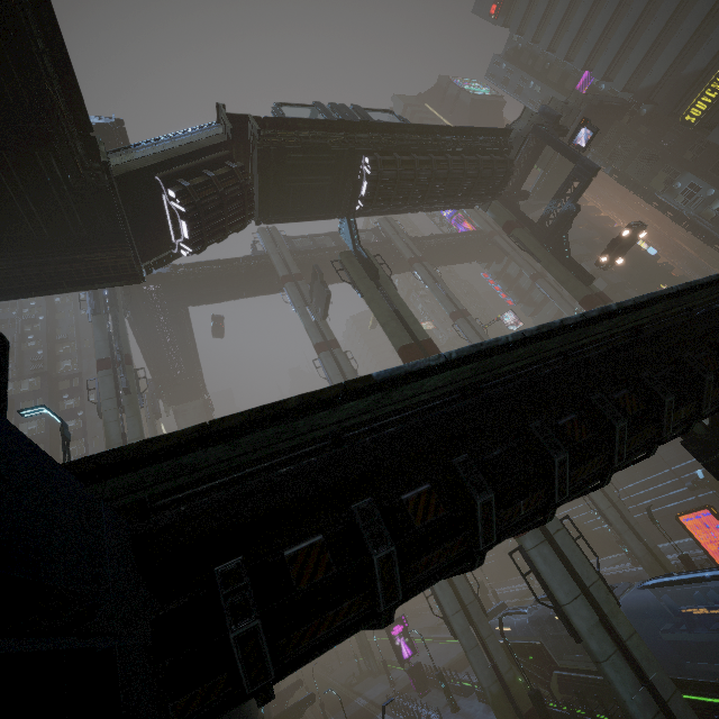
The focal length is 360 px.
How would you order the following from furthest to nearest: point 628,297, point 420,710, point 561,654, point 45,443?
point 628,297
point 45,443
point 420,710
point 561,654

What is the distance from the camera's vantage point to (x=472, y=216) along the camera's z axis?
52.2 metres

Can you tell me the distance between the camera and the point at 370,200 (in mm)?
21875

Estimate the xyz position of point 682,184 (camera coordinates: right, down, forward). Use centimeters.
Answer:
(3369, -1822, 3750)

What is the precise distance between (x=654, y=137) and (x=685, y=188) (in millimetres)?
7236

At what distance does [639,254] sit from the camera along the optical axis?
53781mm

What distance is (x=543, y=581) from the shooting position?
45.3 feet

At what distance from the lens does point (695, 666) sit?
1386 cm

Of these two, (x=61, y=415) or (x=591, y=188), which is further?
(x=591, y=188)

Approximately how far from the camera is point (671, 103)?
35.7 m

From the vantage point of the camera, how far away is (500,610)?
2650 cm

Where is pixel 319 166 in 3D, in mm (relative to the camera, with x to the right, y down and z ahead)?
(-2215, -10702, 19969)

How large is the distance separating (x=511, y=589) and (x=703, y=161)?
188ft

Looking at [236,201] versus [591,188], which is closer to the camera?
[236,201]

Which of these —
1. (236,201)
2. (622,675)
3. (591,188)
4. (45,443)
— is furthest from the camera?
(591,188)

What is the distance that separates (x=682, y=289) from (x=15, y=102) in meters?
17.9

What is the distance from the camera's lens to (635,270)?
50500 mm

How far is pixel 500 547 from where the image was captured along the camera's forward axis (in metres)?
59.9

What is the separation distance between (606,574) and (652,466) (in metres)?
12.2

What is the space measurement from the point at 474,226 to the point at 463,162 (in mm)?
39975

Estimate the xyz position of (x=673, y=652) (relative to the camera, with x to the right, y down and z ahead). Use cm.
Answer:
(1365, 1272, 1562)

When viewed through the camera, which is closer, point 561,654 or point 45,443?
point 561,654

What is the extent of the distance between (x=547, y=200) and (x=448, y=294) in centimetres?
2157
